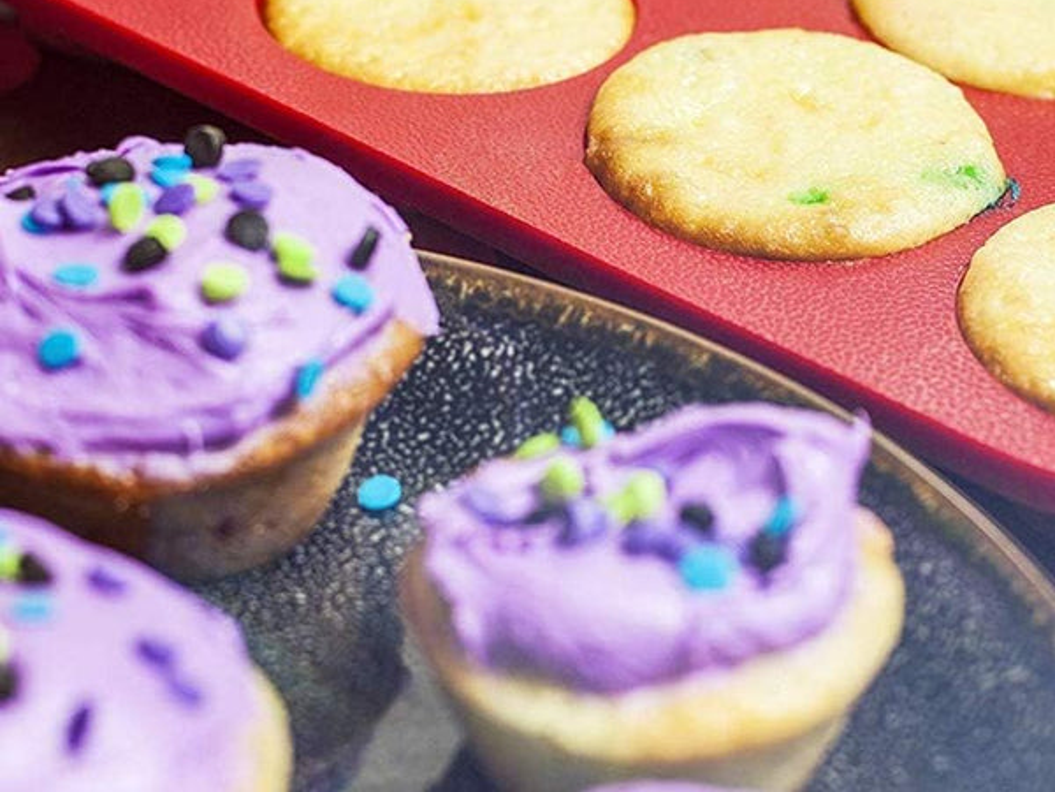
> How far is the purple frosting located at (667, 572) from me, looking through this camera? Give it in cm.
It's roughly 30.4 cm from the lens.
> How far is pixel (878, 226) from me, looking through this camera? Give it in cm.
It's roughly 38.3 cm from the lens.
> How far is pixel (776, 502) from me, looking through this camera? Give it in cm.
It's roughly 31.1 cm from the lens.
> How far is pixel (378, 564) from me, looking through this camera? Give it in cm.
It's roughly 33.8 cm from the lens.
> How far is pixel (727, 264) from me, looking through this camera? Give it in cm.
It's roughly 37.8 cm from the lens.
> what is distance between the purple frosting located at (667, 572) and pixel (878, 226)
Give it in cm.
Best guess: 8.8 cm.
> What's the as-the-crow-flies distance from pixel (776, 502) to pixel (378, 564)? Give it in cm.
roughly 4.9 cm
